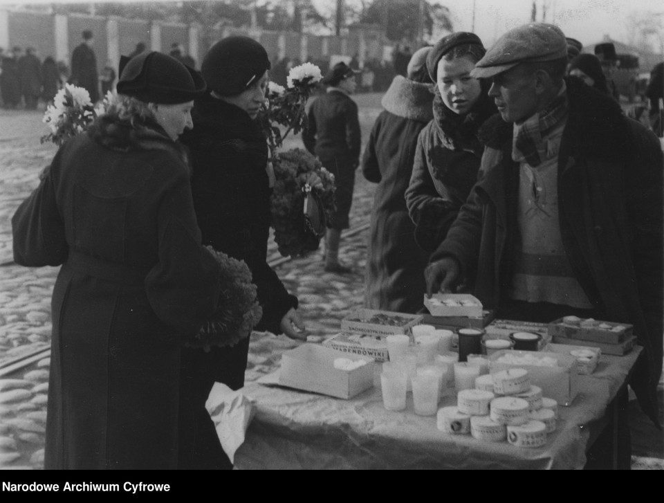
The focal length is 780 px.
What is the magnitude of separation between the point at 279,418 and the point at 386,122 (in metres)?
2.41

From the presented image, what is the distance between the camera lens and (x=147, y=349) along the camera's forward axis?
7.57 feet

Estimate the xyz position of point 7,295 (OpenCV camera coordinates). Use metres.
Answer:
(-2.11, 0.28, 5.10)

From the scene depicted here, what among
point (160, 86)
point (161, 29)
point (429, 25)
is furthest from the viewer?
point (161, 29)

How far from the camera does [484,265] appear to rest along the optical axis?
2.99 m

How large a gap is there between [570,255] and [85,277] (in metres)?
1.68

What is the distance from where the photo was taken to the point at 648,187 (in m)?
2.80

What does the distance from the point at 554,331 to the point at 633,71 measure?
1991 millimetres

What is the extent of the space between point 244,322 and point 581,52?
7.72 ft

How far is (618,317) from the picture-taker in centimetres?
282

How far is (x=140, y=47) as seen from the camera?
11.4 ft

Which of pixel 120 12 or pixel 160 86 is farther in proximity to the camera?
pixel 120 12

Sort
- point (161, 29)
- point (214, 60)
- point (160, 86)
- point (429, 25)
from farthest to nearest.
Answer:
point (161, 29) > point (429, 25) > point (214, 60) > point (160, 86)

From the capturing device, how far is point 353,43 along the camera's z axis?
13.7ft

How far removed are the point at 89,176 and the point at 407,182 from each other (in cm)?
215

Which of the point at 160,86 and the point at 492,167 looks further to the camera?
the point at 492,167

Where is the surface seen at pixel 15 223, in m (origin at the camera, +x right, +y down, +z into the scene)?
(-0.95, -0.08, 2.34)

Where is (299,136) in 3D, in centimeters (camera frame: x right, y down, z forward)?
(-21, -73, 496)

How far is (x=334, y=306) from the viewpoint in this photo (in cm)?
584

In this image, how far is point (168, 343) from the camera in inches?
92.7

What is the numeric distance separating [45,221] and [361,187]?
6.74 metres

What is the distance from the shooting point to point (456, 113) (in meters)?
3.35

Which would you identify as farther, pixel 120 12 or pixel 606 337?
pixel 120 12
